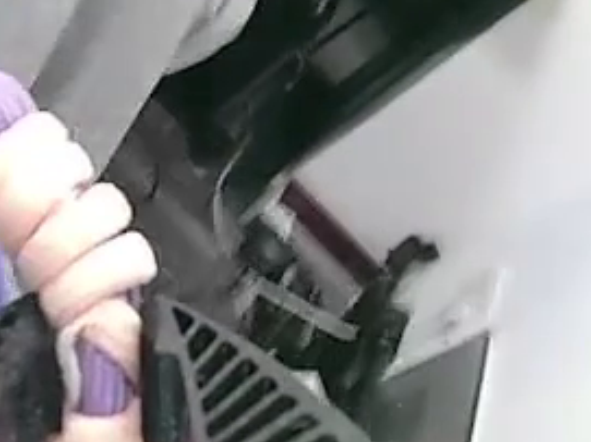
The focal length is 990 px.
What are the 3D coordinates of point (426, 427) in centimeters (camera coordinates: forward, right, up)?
(122.3, 15.1, -24.4)

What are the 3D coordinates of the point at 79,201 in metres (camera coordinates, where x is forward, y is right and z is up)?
(0.126, -0.028, 0.002)

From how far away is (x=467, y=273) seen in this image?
4.662ft

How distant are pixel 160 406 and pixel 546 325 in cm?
113.3

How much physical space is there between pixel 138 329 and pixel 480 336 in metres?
1.191

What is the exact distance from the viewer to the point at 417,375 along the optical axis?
1329 millimetres

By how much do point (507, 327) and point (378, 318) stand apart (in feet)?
0.844

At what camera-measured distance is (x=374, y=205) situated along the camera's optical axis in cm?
172.1

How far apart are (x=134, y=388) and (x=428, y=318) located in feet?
4.281

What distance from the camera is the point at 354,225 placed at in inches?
68.68

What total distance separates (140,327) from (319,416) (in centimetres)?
3.2

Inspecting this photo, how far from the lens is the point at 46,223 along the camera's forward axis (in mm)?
124

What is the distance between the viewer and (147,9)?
603 millimetres

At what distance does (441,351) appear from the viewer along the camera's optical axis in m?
1.324

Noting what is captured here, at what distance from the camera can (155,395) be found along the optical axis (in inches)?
4.68

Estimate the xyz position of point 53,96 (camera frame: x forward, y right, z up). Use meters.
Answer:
(0.615, -0.154, 0.079)

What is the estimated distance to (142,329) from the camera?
0.406 ft
